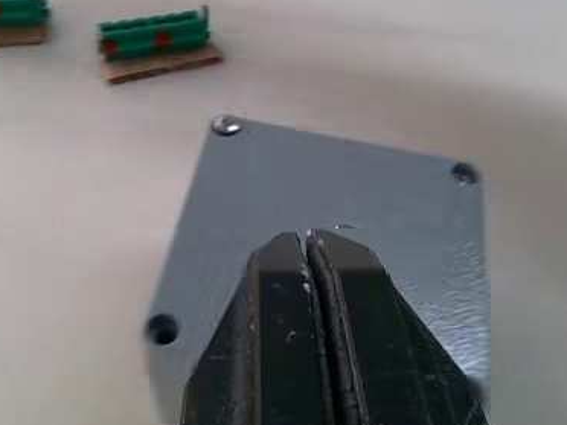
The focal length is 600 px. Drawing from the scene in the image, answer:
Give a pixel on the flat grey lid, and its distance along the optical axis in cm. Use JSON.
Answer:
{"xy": [331, 197], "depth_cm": 15.5}

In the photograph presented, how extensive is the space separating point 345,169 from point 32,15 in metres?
0.171

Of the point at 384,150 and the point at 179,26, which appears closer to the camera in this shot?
the point at 384,150

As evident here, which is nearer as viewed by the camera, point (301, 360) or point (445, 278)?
point (301, 360)

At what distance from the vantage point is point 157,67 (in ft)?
0.814

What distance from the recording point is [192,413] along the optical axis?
2.49 inches

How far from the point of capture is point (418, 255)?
0.148 m

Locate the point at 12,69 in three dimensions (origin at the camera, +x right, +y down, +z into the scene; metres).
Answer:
(-0.114, -0.060, 0.244)

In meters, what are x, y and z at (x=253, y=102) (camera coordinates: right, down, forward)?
(-0.012, -0.045, 0.248)

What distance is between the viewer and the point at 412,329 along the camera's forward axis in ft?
0.232

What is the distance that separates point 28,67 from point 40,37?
17 mm

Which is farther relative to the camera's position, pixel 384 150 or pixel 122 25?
pixel 122 25

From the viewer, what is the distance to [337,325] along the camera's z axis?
0.069m

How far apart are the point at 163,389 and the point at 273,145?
69 millimetres

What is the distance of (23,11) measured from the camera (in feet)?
0.813

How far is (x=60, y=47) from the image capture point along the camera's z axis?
0.836 ft

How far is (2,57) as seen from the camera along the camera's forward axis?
247 millimetres
